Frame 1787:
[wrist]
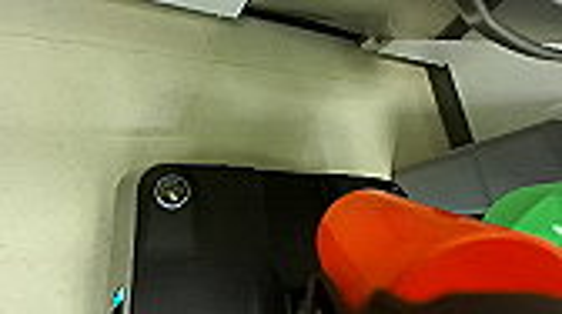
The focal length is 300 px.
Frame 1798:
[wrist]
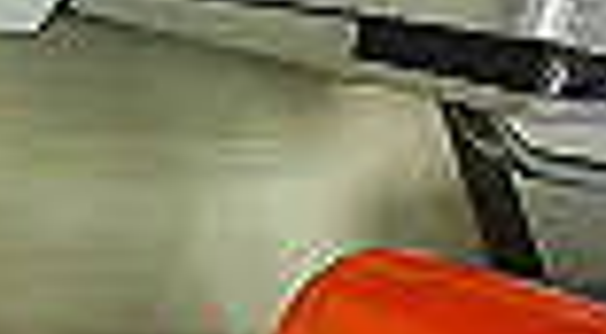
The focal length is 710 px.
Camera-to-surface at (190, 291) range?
Roughly 43.7 inches.

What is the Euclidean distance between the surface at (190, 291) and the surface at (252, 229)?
Roughly 7.3 inches.

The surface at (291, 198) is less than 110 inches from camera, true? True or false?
True.

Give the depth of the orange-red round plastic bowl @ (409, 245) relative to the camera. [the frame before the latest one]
Roughly 4.6 inches.

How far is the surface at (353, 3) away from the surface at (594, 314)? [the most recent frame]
Roughly 19.2 inches.

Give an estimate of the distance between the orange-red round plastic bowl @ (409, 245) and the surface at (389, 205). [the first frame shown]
Roughly 1.5 inches.

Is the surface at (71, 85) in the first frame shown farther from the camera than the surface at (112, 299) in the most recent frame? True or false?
False.

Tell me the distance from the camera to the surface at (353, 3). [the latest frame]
Roughly 23.2 inches.

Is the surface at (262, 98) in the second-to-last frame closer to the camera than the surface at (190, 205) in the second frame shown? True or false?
True.

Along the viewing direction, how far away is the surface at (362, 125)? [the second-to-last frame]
Roughly 48.5 inches.

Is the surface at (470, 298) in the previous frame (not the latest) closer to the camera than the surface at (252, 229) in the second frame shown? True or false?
True.

